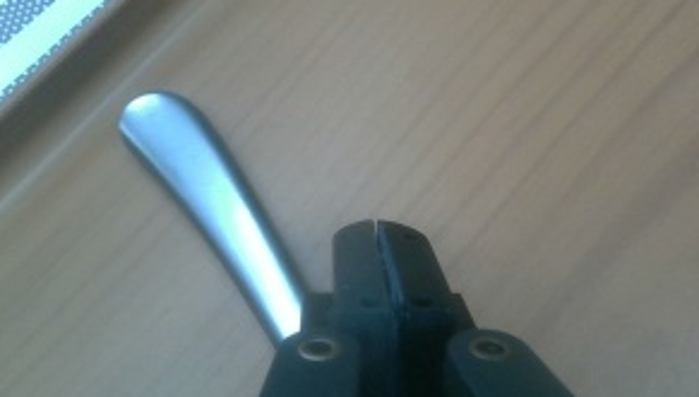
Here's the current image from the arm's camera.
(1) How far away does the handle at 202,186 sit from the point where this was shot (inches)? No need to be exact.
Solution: 5 in
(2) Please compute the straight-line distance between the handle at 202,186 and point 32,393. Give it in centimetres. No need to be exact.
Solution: 6 cm
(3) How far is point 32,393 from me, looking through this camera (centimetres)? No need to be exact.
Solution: 10 cm
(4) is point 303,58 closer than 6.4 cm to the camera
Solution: no
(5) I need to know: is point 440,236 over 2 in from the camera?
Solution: yes
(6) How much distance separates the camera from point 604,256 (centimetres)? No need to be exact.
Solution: 12 cm
